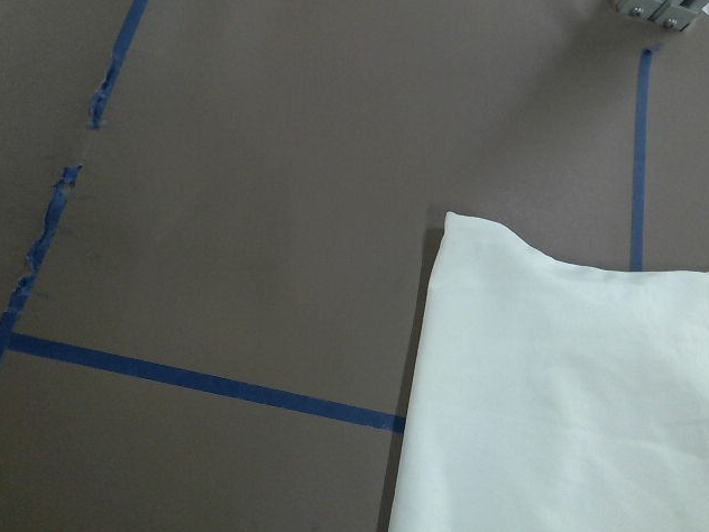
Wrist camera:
Does the spot at pixel (622, 166) or the spot at pixel (335, 452) sit farther from the camera?
The farther one is the spot at pixel (622, 166).
Is distance camera to the spot at pixel (643, 156) smaller than 60 cm? Yes or no?
yes
Answer this for the image: the spot at pixel (616, 467) closer to the camera than the spot at pixel (29, 458)? Yes or no?
no
Estimate how far from the lens the spot at pixel (693, 328) is.
37.8 cm.
Next, the distance between the spot at pixel (693, 328) and the spot at pixel (335, 452).
Approximately 27.5 cm.
What depth does the camera see the spot at pixel (33, 265) at?
31.6 cm or so.
